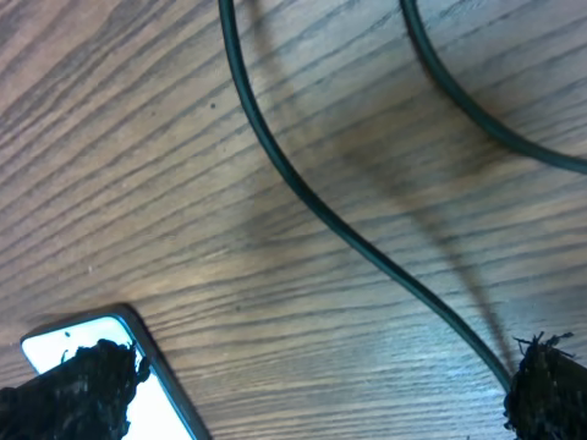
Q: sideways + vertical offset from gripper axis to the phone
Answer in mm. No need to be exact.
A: 84 to the left, 102 down
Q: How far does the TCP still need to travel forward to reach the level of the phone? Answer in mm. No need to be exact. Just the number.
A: 67
